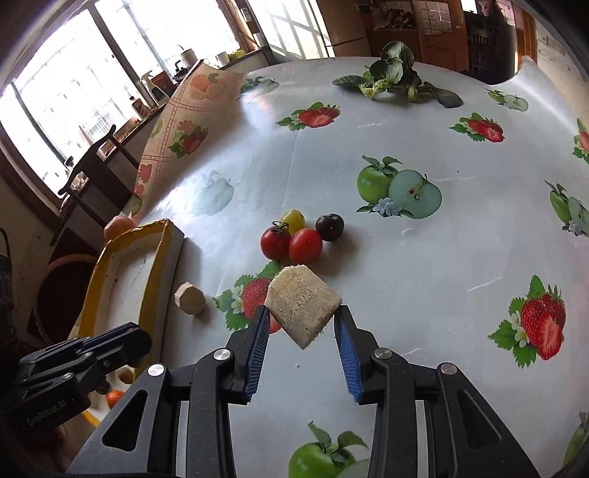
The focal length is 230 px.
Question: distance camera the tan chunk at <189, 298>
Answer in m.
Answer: Roughly 0.205 meters.

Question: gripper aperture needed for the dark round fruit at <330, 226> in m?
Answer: Roughly 0.026 meters.

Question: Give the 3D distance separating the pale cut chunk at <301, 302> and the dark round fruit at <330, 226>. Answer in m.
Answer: Roughly 0.101 meters.

